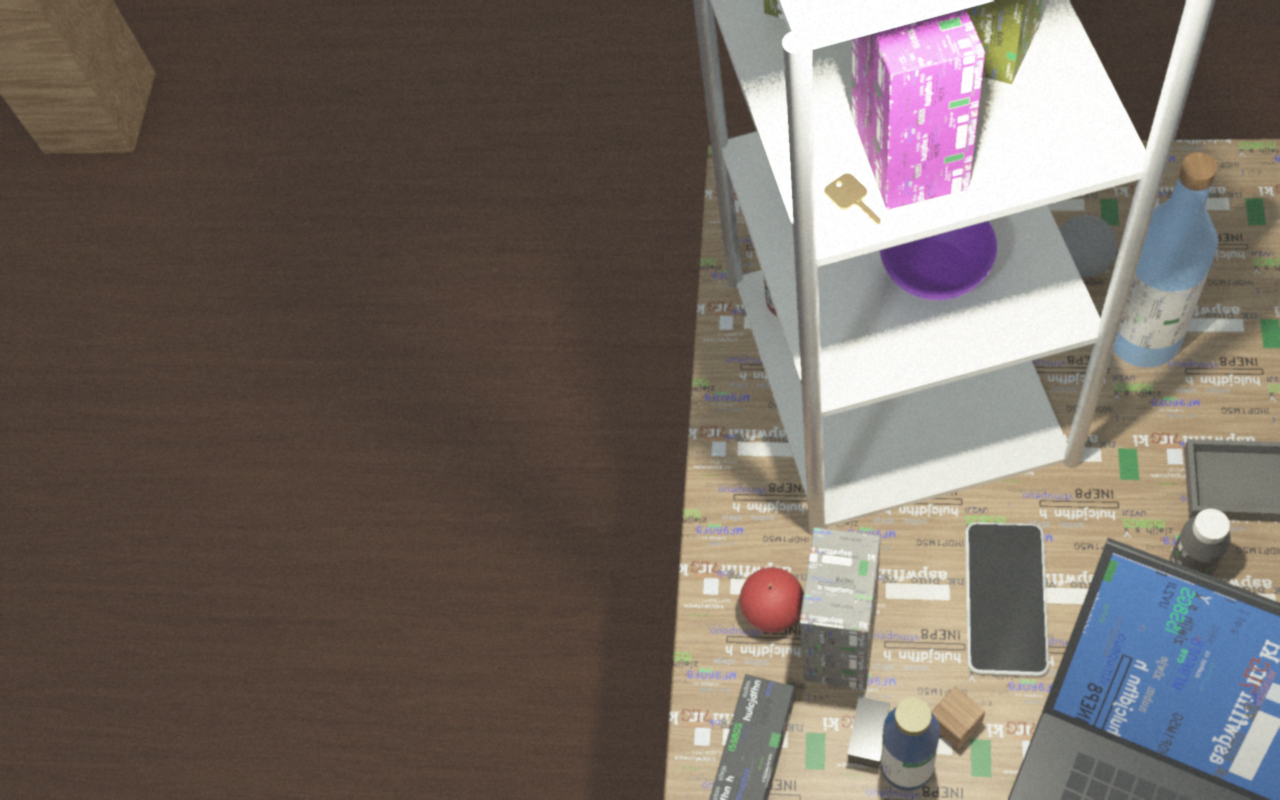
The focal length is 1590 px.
Query: I'm wondering how far the spot at pixel (560,507) is from the ball at (1089,244). (Unit: m)
Result: 1.2
Query: Range to the ball at (1089,244)? (Unit: m)
Result: 1.7
Query: Estimate, in the real 3D scene, the distance from the box at (918,106) to the block at (958,717). (Unit: m)
Result: 0.6
Query: Of the box at (918,106) and the block at (958,717), which one is farther from the camera?
Result: block
Query: What's the distance from my viewpoint to the spot at pixel (30,474)? (Unit: m)
Result: 2.8
Query: Please report the distance between the lens and the spot at pixel (211,291). (Unit: m)
Result: 2.9
Query: depth of the spot at pixel (59,794)
(Unit: m)
Result: 2.5
